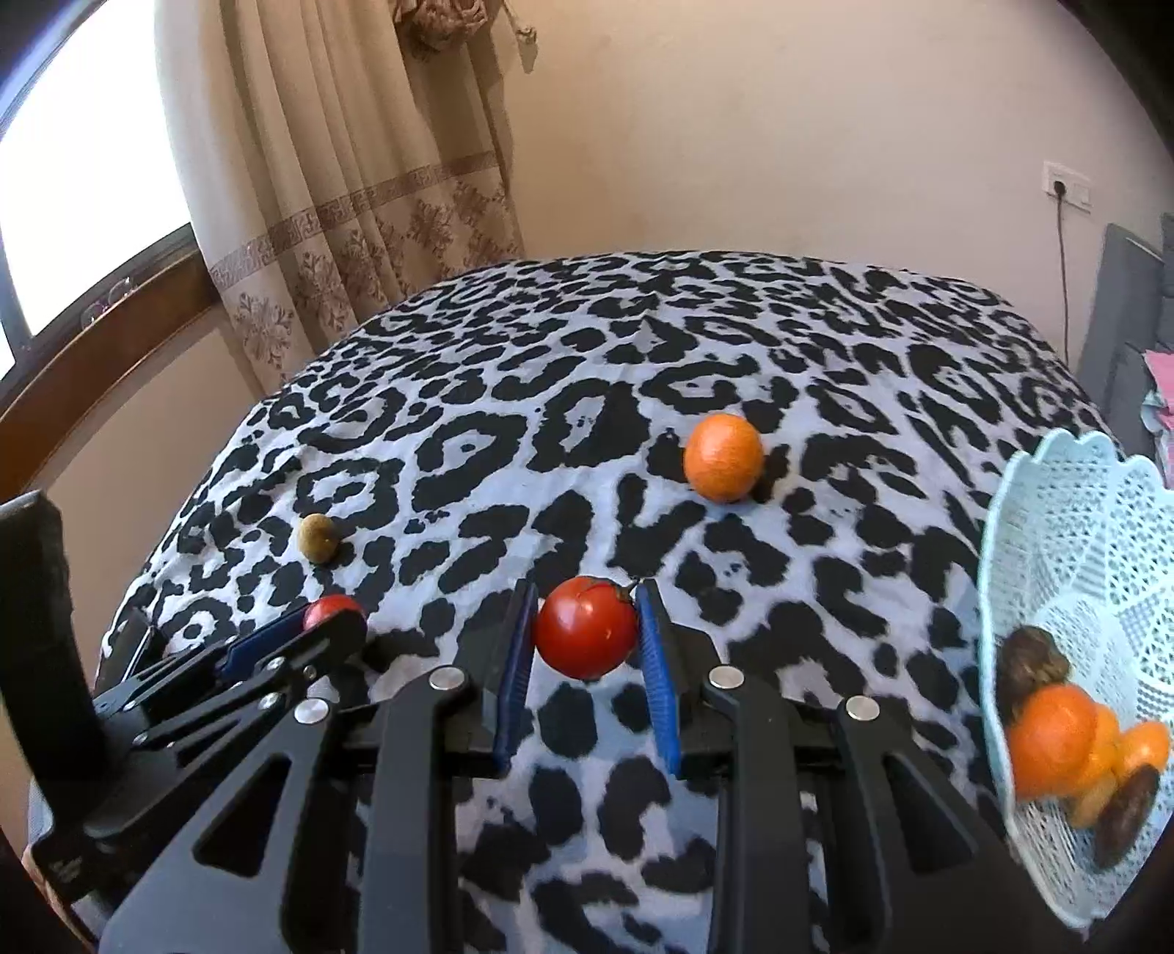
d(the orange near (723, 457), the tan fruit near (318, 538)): 21.3 centimetres
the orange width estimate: 3.6 centimetres
